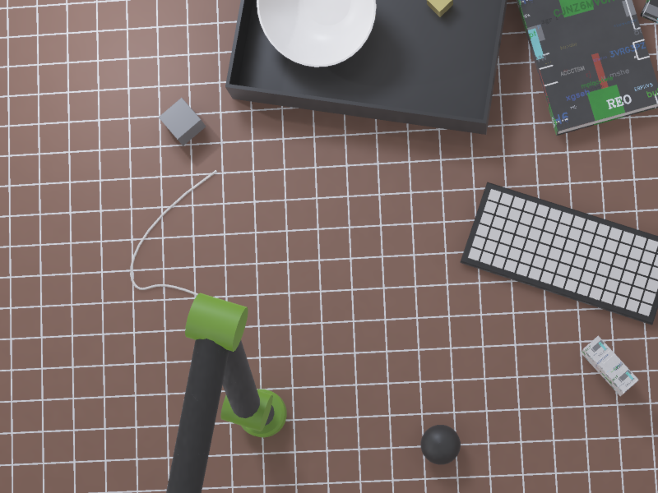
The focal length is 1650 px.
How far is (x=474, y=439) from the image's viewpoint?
97.37 inches

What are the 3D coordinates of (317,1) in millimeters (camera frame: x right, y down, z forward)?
(-18, -379, 2557)

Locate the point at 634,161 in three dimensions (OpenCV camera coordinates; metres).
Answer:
(0.465, -0.129, 2.515)

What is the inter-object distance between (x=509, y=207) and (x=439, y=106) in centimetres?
19.4

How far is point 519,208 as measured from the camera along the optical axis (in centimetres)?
250.4

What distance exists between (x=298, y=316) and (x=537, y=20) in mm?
584

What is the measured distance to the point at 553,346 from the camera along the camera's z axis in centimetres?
248.4

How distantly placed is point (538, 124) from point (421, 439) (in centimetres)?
51.6

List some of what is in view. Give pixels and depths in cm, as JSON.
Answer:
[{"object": "ball", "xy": [440, 444], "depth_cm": 241.8}]

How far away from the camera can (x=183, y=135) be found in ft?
8.358

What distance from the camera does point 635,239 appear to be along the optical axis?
248.0 centimetres

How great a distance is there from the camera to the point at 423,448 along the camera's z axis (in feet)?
7.981

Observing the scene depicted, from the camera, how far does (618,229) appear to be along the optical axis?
248.4cm

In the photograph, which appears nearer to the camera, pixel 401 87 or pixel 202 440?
pixel 202 440

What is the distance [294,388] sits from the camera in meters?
2.511

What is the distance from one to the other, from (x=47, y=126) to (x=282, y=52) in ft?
1.304

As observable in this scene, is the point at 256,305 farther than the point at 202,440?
Yes
